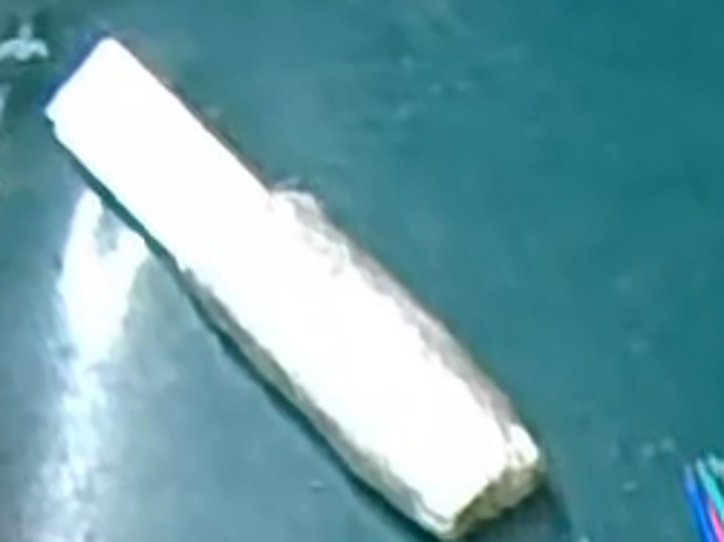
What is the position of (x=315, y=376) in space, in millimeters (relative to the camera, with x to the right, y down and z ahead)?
(-6, 14, 274)

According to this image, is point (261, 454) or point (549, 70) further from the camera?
point (549, 70)

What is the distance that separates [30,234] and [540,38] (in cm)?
8.3

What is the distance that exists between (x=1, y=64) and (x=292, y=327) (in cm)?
7.7

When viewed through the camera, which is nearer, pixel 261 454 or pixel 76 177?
pixel 261 454

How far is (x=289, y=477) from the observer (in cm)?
27.3

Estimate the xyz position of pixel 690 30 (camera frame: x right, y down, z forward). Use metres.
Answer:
(0.051, -0.038, 0.323)

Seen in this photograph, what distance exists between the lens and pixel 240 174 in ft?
1.00

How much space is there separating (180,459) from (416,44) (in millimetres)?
84

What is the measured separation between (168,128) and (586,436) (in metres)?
0.08

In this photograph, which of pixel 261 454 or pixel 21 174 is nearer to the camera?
pixel 261 454

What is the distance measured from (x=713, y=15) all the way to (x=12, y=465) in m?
0.13

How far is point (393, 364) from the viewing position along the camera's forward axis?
0.893 feet

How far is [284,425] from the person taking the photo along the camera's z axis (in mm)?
279

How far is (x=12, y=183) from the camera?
12.39 inches

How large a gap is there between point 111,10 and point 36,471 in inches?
3.55

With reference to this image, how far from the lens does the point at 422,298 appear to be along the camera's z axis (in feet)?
0.94

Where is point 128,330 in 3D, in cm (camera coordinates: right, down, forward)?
(-3.2, 0.8, 29.3)

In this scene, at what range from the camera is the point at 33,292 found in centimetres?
30.0

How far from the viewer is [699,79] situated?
0.31 m

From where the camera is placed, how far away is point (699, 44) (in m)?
0.32
